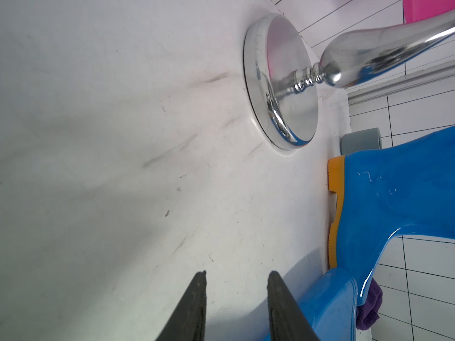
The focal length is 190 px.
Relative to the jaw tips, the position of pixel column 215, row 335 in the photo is lower.
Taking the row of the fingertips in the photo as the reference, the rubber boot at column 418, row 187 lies above it.
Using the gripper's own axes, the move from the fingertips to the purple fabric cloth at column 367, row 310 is 25.8 centimetres right, 29.0 centimetres down and 14.4 centimetres forward.
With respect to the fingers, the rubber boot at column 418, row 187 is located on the right.
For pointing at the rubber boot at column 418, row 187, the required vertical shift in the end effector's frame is down.
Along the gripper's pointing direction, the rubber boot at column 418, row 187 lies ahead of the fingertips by 17.1 centimetres.
